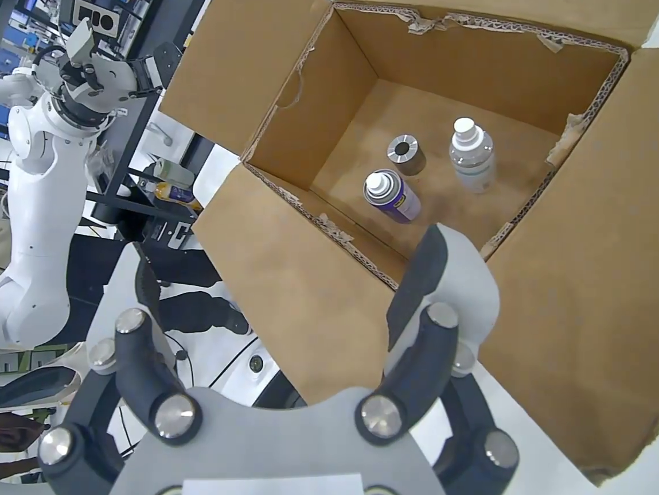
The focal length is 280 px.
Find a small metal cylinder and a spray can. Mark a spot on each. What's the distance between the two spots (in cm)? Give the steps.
Small metal cylinder: pixel (405, 154), depth: about 35.2 cm
Spray can: pixel (385, 190), depth: about 30.5 cm
Offset in the image plane: about 6.5 cm
Depth offset = 35.2 - 30.5 = 4.7 cm
Distance = sqrt(offset in the image plane^2 + depth offset^2) = sqrt(6.5^2 + 4.7^2) = 8.0 cm
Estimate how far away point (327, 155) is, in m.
0.49
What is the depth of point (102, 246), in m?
0.81
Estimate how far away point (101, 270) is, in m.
0.77
